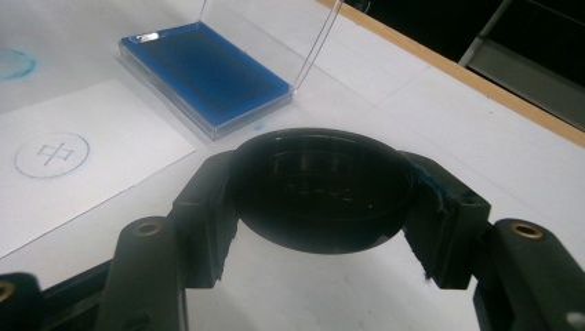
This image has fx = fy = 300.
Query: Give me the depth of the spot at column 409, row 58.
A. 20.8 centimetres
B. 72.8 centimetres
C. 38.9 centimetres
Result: C
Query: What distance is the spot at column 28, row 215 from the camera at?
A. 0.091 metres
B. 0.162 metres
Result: B
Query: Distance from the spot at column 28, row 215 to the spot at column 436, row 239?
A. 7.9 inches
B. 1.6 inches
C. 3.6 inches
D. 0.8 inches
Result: A
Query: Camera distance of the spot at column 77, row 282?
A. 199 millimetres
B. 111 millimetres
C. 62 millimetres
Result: C
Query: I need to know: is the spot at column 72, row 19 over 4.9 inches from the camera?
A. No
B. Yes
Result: B
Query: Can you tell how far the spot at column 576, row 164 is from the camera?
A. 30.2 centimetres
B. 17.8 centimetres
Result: A
